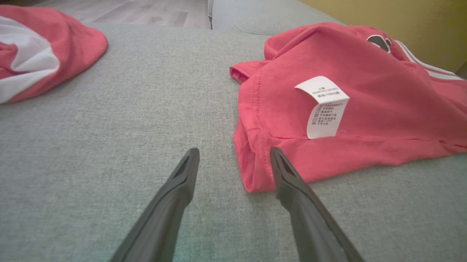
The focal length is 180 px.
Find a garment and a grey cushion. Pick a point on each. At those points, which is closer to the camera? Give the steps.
Garment: at (402, 126), depth ≈ 15.3 cm
Grey cushion: at (97, 137), depth ≈ 12.4 cm
Compare the depths: 12.4 < 15.3
Answer: grey cushion
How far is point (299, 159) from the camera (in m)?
0.127
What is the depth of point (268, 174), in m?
0.110
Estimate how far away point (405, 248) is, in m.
0.106
